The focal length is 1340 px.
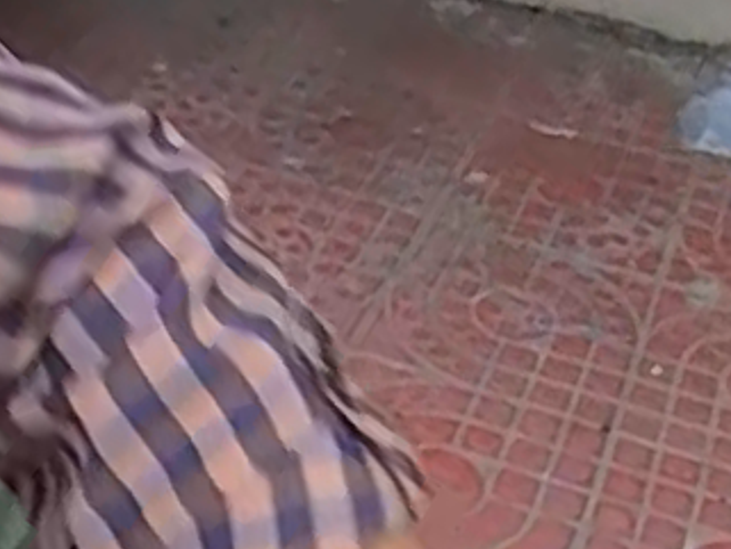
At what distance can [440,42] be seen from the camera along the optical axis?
1766 mm

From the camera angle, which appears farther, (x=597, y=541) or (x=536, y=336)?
(x=536, y=336)

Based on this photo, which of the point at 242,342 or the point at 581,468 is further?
the point at 581,468

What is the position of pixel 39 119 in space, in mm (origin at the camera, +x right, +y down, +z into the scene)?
(-75, -36, 312)

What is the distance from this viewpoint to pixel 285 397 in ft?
0.967

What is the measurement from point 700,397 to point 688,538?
0.181 m

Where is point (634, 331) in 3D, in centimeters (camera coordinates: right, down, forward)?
(26.0, 5.5, 128.3)

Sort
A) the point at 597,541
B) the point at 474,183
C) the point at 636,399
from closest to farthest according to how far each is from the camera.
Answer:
the point at 597,541, the point at 636,399, the point at 474,183

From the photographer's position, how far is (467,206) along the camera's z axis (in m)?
1.425

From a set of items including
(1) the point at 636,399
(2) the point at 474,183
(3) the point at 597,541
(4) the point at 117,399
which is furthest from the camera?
(2) the point at 474,183

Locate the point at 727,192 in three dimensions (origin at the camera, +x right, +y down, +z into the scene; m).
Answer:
(0.406, -0.092, 1.483)

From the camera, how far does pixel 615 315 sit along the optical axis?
129.5 centimetres

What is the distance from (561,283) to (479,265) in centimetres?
8.5

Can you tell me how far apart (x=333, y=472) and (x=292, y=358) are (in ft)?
0.092

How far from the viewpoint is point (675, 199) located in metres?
1.482

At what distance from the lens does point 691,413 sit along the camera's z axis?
3.936 feet

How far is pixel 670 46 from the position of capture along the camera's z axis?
1711 mm

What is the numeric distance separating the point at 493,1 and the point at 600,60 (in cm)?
16.0

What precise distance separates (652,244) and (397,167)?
294mm

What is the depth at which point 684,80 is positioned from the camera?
5.575 ft

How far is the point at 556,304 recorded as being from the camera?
131.0 centimetres

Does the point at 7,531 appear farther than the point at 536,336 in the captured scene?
No

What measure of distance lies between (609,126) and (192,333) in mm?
1336
